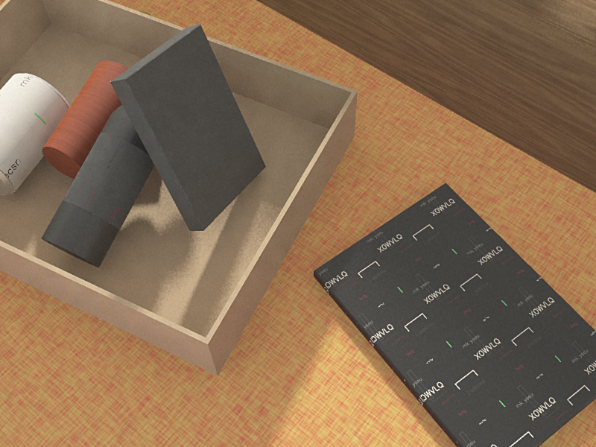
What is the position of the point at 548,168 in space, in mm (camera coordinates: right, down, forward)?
(262, -57, 814)

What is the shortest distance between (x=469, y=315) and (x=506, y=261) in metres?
0.070

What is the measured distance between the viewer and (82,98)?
0.788 meters

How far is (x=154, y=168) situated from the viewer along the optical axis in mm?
820

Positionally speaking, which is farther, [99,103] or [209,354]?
[99,103]

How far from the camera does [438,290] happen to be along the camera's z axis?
731mm

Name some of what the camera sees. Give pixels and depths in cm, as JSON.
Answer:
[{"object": "box", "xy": [191, 126], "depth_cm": 72.2}]

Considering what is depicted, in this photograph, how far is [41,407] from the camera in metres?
0.693

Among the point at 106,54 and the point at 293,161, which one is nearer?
the point at 293,161

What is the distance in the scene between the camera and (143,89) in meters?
0.677

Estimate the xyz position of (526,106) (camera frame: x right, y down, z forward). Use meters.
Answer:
(0.316, -0.162, 1.077)

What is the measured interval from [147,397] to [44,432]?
0.306 feet

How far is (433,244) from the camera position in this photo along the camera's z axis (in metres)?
0.756

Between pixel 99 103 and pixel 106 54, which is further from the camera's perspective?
pixel 106 54

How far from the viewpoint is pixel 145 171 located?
2.450 ft

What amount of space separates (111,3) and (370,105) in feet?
0.997

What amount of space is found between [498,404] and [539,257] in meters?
0.163

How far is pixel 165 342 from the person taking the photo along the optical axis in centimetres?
69.6
